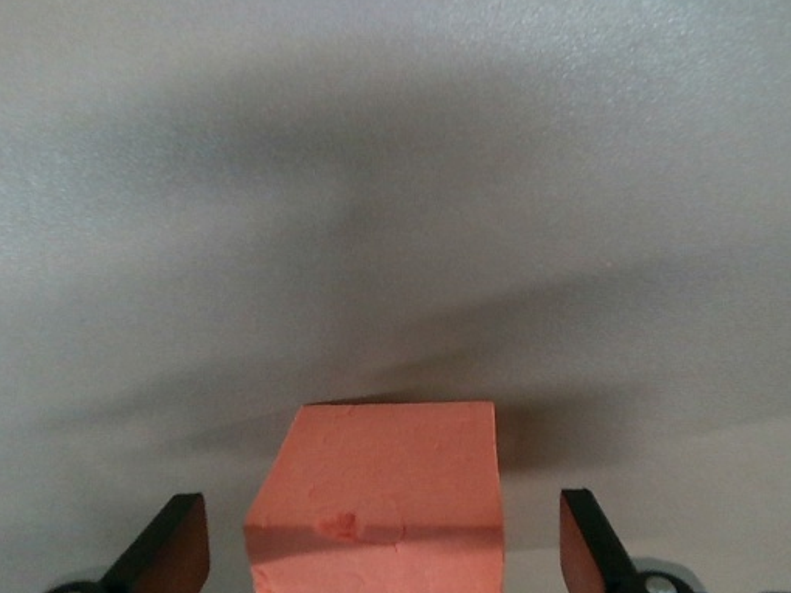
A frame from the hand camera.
tool tip to the orange block, distance please
A rough figure will do. Answer in a sentence.
Answer: The gap from the gripper tips to the orange block is around 2cm.
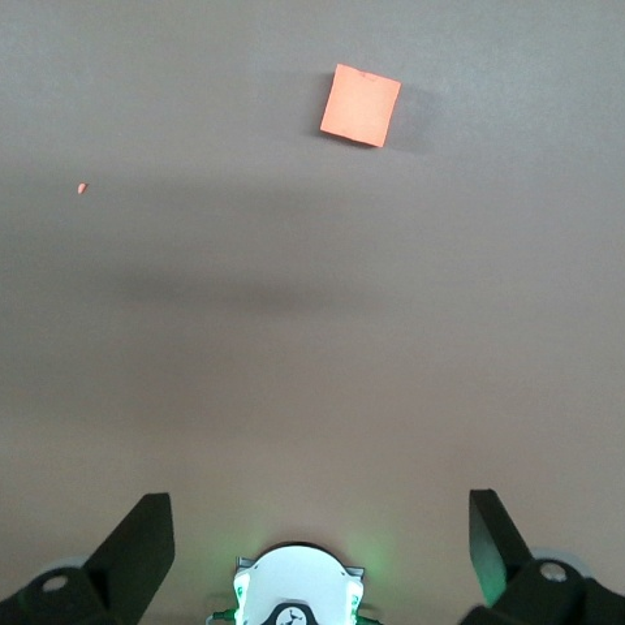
tool tip to the orange block, distance please
A rough figure will do. Answer in a sentence.
Answer: The gap from the gripper tips to the orange block is around 40cm.
